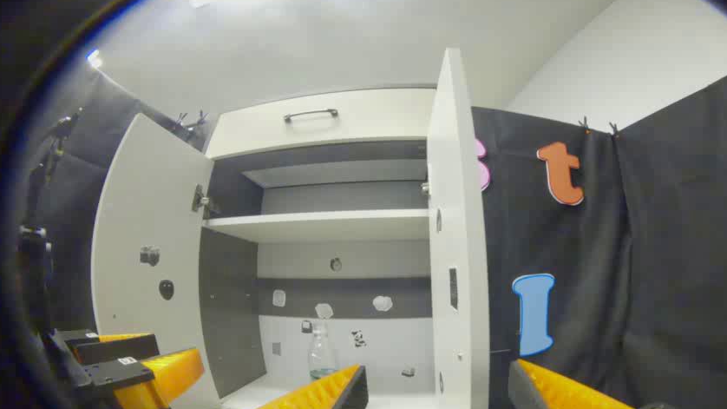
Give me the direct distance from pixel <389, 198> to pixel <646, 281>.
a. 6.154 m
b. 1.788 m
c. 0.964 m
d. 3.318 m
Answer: c
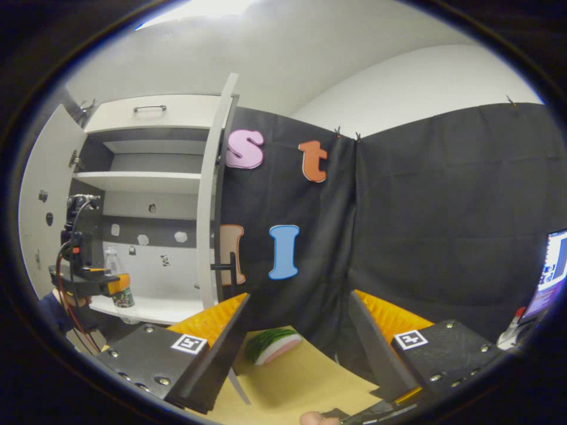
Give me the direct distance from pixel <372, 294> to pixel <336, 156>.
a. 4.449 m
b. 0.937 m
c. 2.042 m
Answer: b
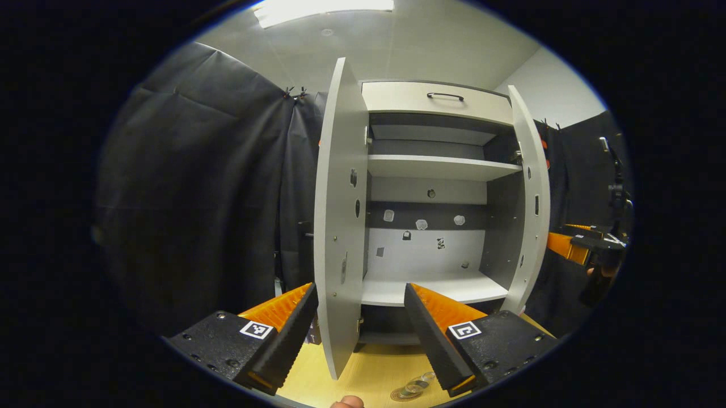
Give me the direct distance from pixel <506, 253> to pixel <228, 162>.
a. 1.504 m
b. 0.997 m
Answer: b
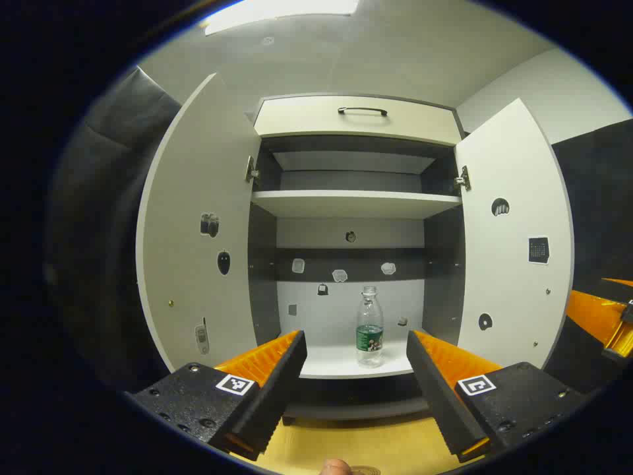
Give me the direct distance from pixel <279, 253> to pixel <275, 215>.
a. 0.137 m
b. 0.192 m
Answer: a
